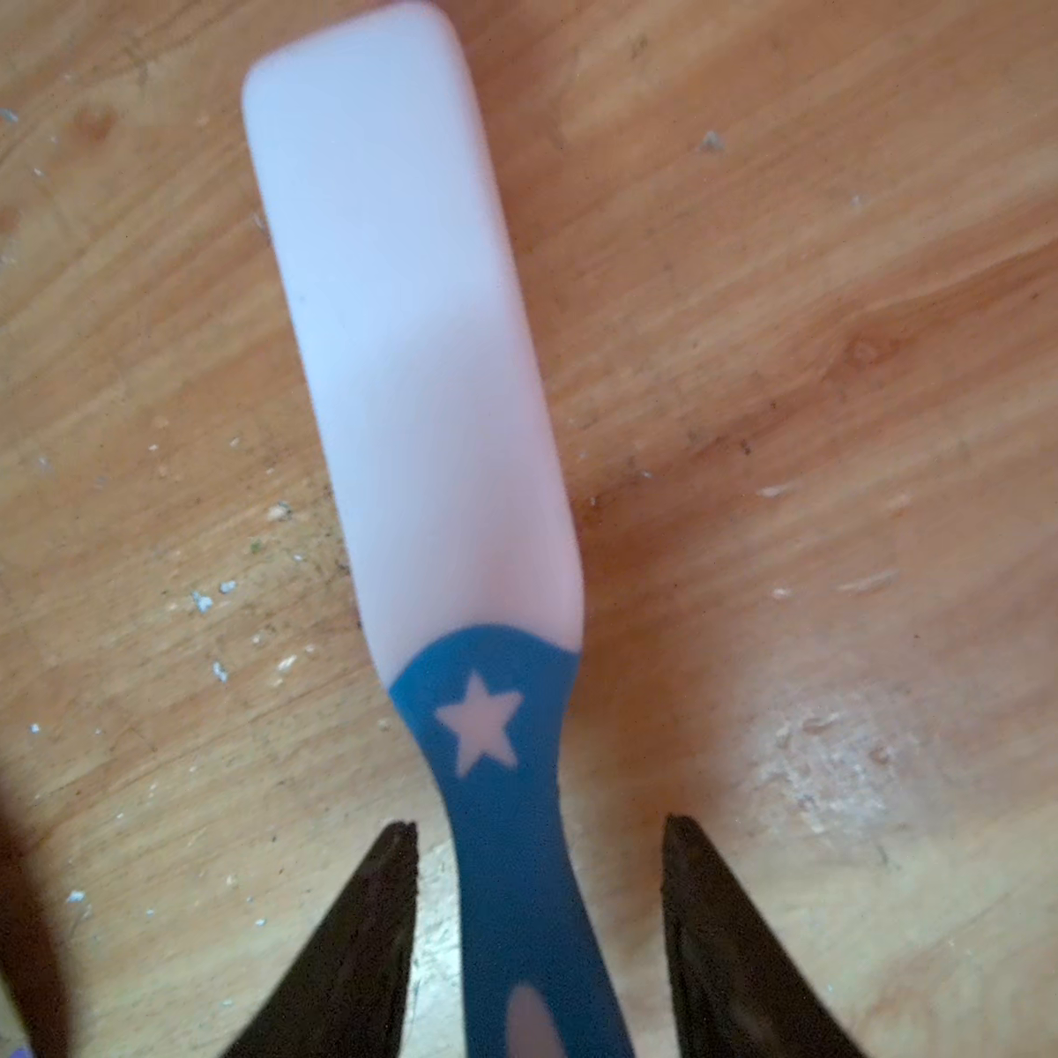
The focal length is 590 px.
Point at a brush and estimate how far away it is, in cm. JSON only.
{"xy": [409, 322], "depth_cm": 8.8}
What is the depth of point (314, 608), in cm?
12.2
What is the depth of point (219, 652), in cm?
12.6
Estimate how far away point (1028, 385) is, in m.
0.102
